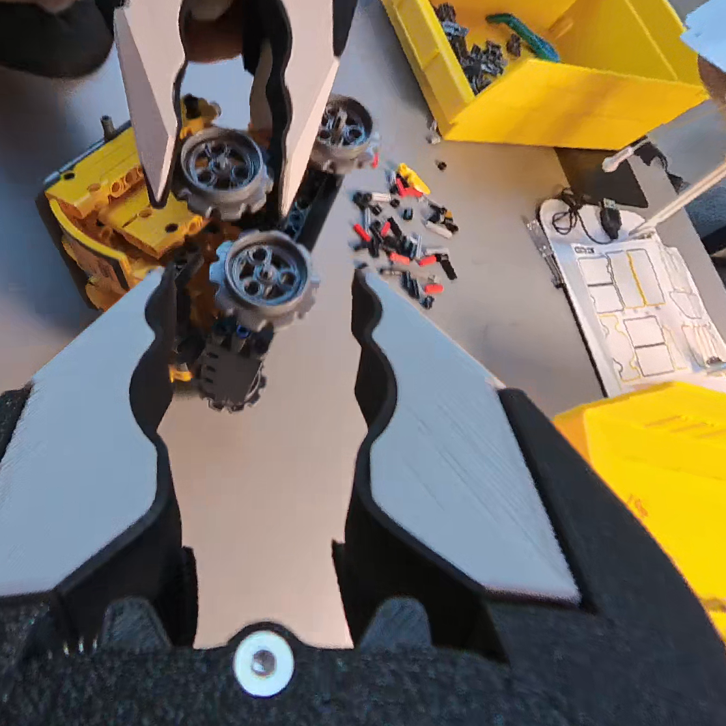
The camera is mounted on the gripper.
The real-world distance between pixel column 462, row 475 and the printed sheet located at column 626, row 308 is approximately 19.0 inches.
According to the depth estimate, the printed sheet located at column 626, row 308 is 20.1 inches from the camera.
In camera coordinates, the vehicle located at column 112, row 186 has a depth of 7.3 inches.
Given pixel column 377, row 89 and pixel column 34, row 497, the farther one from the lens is pixel column 377, row 89.
